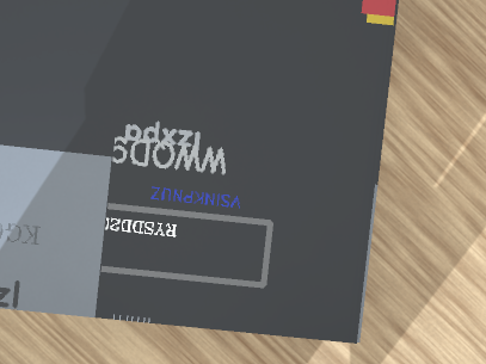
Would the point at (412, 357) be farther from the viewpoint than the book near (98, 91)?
Yes
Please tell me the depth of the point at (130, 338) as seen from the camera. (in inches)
Roughly 6.6 in
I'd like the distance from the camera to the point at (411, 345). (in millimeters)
Roughly 177 mm
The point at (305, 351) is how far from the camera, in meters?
Roughly 0.174 m
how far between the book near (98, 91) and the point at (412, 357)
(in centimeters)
Roughly 10.6 cm
